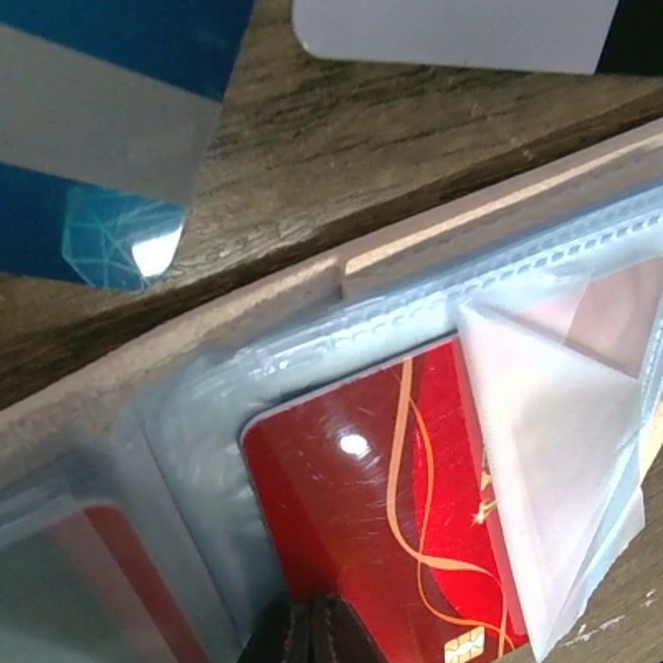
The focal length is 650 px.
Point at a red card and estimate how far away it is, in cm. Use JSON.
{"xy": [374, 486], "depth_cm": 7.9}
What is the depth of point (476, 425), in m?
0.080
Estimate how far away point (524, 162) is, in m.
0.070
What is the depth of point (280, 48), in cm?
5.1
